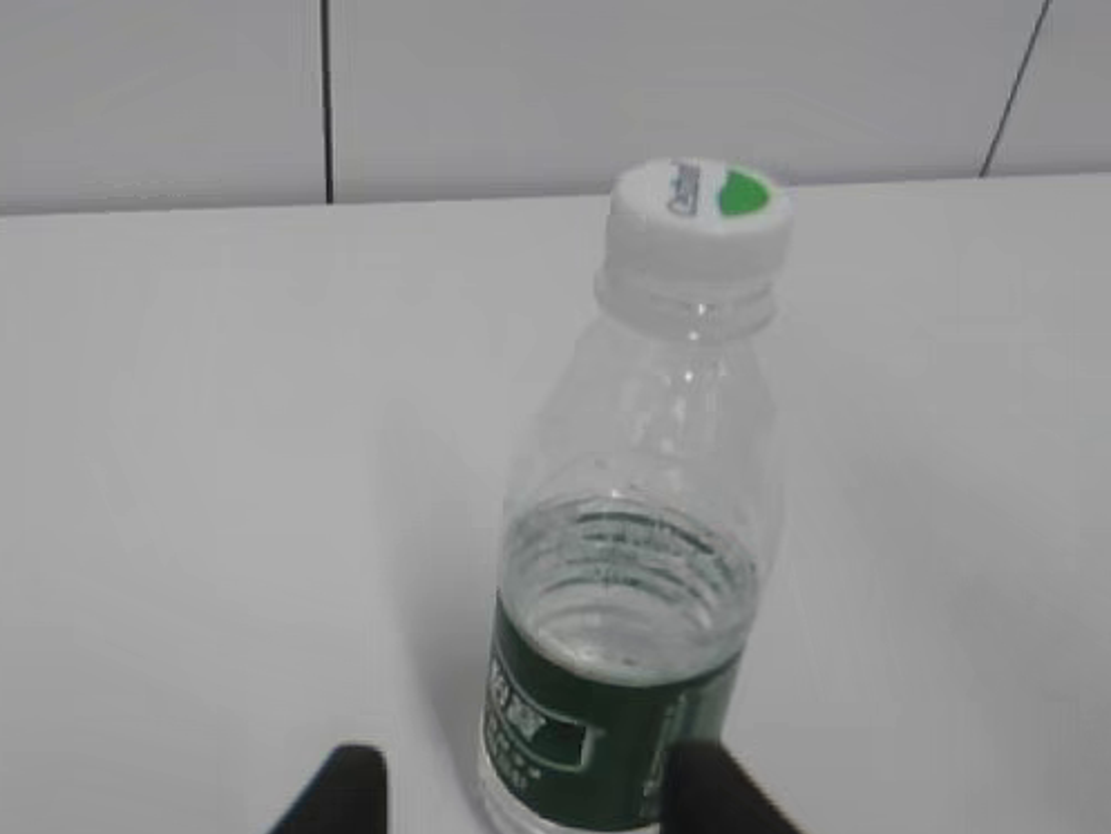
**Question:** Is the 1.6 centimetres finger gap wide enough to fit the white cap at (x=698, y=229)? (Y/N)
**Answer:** N

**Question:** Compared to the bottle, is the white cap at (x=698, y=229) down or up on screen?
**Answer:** Up

